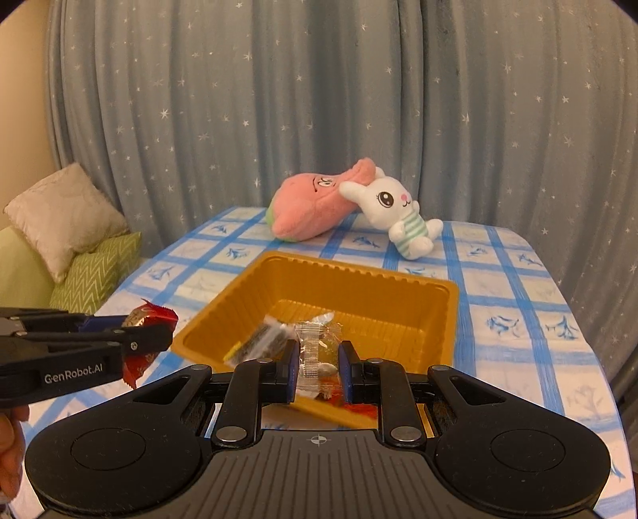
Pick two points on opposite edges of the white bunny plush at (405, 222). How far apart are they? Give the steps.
Physical span ≈ 15.3 cm
Edge pixels: (368, 185), (432, 249)
Span in pixels = √((432 − 368)² + (249 − 185)²) = 91 px
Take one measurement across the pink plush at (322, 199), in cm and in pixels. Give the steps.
Physical span ≈ 11.5 cm
Edge pixels: (316, 173), (329, 229)
Span in pixels = √((329 − 316)² + (229 − 173)²) = 57 px
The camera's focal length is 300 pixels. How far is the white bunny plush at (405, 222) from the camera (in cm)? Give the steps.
Depth = focal length × physical span ÷ span in pixels = 300 × 15.3 ÷ 91 = 50.4 cm
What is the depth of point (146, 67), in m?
0.67
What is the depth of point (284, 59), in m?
0.61
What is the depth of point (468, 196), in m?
0.64
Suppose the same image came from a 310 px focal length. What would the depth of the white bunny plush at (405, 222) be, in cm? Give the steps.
Depth = focal length × physical span ÷ span in pixels = 310 × 15.3 ÷ 91 = 52.1 cm
